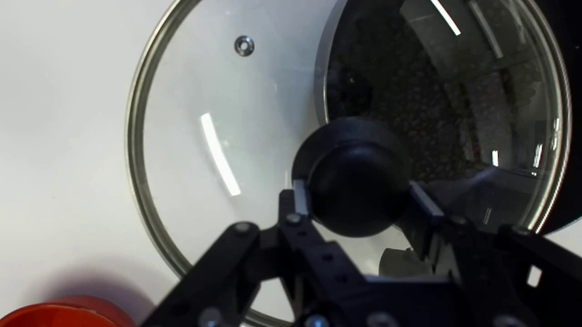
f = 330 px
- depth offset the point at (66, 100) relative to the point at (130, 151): 4.8 inches
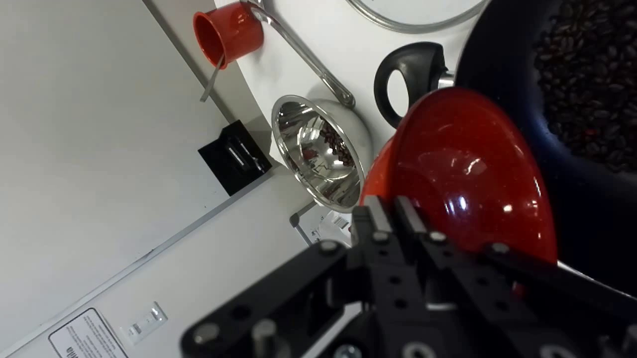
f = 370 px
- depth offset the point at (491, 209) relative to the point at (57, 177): -36.5 inches
